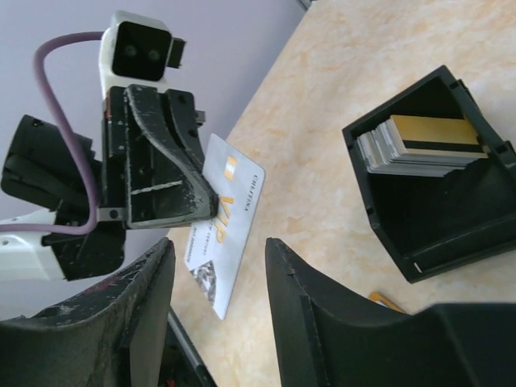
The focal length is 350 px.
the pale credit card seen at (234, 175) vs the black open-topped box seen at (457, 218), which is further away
black open-topped box
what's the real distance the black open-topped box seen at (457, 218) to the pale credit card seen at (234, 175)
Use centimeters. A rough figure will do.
29
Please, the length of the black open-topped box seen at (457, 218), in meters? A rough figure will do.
0.18
